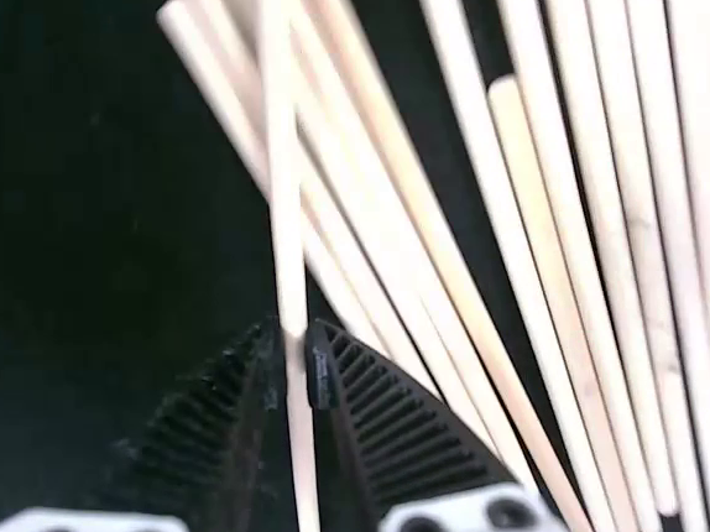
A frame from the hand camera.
line length the surface at column 209, row 82 to the surface at column 523, row 313	8.8 cm
the surface at column 640, row 121 to the surface at column 495, row 377 dist	6.7 cm
real distance the surface at column 276, row 136 to the surface at column 486, row 227	5.0 cm
camera depth of the surface at column 640, row 121	11.8 cm
